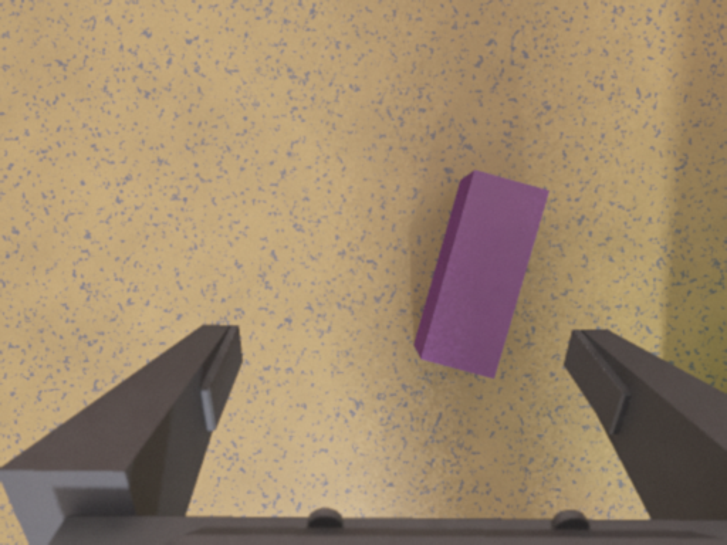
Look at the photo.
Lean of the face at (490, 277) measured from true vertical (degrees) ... 90
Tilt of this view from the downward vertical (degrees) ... 3
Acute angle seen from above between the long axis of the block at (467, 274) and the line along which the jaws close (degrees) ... 75
